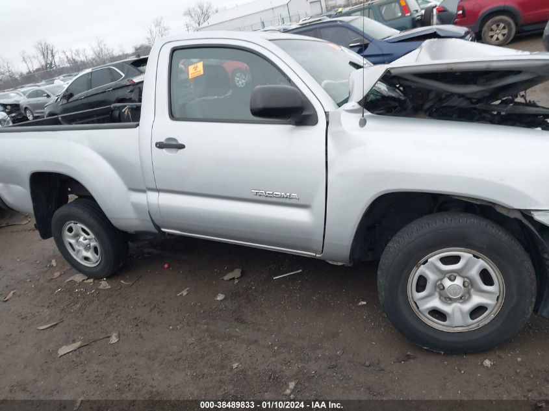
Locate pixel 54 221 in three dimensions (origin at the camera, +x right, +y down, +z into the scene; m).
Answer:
(-1.98, 0.15, 3.98)

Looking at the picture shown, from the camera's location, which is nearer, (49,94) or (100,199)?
(100,199)

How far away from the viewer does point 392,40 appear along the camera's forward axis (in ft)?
27.5

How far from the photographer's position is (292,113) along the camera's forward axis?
101 inches

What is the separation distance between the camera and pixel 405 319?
2543 millimetres

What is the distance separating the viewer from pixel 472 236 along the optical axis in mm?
2322

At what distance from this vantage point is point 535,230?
2.24 meters

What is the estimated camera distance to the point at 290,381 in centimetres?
256

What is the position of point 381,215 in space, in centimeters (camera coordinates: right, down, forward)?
(67, 7, 278)

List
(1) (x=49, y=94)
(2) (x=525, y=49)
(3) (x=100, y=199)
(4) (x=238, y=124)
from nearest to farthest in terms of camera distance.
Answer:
(4) (x=238, y=124) < (3) (x=100, y=199) < (2) (x=525, y=49) < (1) (x=49, y=94)

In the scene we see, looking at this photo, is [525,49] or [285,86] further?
[525,49]

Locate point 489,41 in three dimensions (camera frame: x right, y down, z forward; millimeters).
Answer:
(5509, -4194, 11328)

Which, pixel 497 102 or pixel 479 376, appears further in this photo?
pixel 497 102

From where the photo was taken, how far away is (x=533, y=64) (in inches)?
84.4

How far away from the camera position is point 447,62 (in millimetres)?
2271

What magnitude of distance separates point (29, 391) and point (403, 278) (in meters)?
2.47

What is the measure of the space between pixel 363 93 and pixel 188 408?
205 cm

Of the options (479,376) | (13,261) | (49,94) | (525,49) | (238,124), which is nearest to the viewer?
(479,376)

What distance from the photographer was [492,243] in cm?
230

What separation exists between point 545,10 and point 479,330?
10918 millimetres

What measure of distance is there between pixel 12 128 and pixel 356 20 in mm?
7705

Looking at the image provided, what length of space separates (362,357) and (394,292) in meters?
0.47

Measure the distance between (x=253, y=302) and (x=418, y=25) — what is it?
37.9 feet
